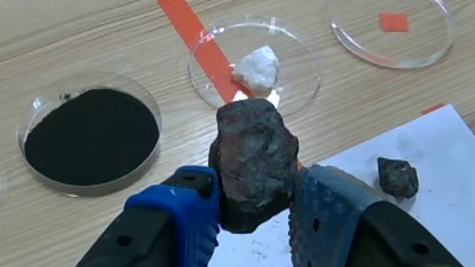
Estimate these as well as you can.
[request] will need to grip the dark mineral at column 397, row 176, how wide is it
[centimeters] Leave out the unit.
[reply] 2.3
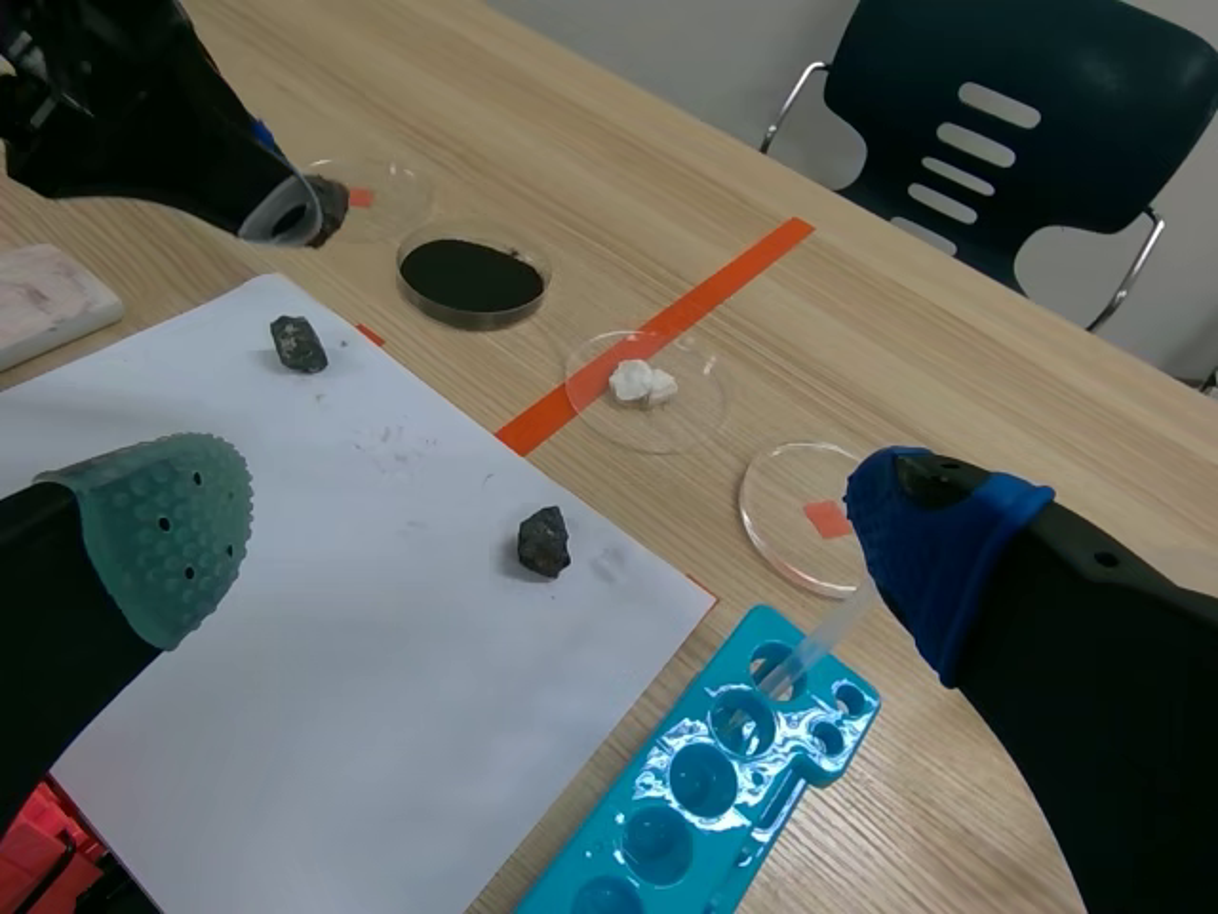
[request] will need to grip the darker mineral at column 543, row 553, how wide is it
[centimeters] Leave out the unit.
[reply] 2.0
